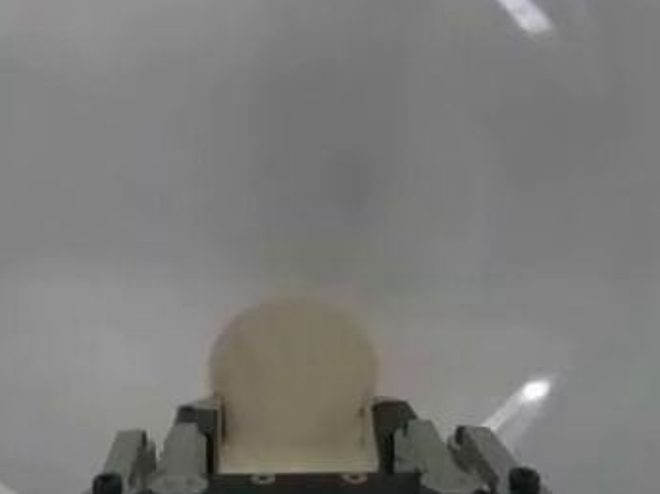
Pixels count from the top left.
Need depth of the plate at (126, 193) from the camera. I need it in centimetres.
26.3 cm
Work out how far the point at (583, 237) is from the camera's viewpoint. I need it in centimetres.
32.1 cm
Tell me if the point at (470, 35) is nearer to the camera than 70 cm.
yes
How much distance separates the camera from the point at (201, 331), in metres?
0.276 m
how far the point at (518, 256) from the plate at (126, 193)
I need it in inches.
7.2 in
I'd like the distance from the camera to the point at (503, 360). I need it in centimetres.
31.5 cm
